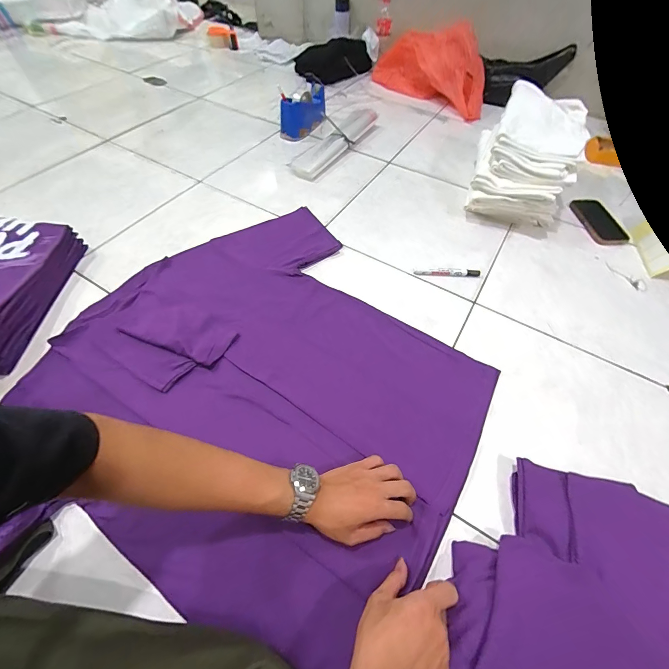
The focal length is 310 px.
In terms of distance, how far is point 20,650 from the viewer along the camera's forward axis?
0.948 ft

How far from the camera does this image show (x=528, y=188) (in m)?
0.67

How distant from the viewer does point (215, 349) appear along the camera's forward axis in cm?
57.6

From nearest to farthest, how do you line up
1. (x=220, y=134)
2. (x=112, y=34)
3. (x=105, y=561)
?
(x=105, y=561) < (x=220, y=134) < (x=112, y=34)

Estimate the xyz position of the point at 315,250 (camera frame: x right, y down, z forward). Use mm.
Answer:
(-45, -197, 726)

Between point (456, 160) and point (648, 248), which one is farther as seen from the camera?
point (456, 160)

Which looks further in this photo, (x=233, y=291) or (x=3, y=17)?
(x=3, y=17)

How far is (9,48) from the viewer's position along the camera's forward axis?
53.50 inches

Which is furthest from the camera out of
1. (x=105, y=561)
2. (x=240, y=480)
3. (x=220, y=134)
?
(x=220, y=134)

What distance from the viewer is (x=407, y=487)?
1.368 feet

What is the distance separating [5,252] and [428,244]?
0.87m

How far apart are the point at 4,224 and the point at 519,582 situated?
106.8 cm

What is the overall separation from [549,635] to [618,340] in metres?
0.51

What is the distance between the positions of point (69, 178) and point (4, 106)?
620 mm

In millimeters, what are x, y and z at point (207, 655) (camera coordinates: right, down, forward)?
(-122, 309, 299)

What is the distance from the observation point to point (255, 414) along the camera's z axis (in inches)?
20.44

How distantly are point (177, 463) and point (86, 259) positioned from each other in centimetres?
63.9

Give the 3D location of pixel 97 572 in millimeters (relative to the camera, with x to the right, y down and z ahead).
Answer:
(-310, 311, 406)

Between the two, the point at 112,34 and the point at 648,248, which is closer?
the point at 648,248

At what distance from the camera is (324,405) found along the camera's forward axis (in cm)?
52.9

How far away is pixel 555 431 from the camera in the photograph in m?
0.51

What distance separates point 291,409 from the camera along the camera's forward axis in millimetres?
522

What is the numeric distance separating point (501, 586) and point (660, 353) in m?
0.53
